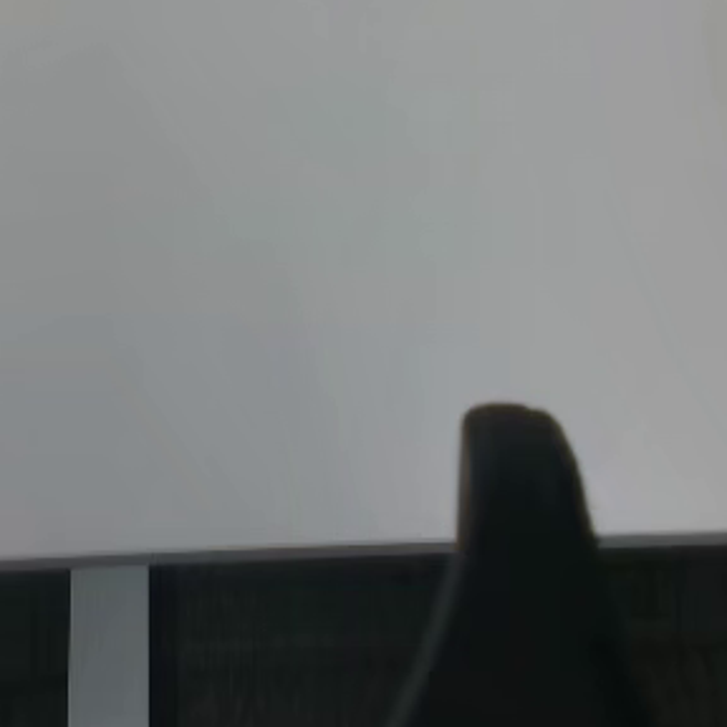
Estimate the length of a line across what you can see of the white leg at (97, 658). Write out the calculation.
Real size: about 5.8 cm
Opposite edges: (69, 658), (147, 658)
Size in the image = 147 - 69 = 78 px
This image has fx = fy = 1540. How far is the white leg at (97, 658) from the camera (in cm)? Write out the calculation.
Distance from the camera = focal length * real size / size in the image = 1540 * 5.8 / 78 = 114.5 cm
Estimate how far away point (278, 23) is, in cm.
53.3
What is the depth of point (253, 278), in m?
0.492
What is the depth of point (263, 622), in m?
1.178
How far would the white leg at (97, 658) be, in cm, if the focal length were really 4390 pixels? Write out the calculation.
Distance from the camera = focal length * real size / size in the image = 4390 * 5.8 / 78 = 326.4 cm
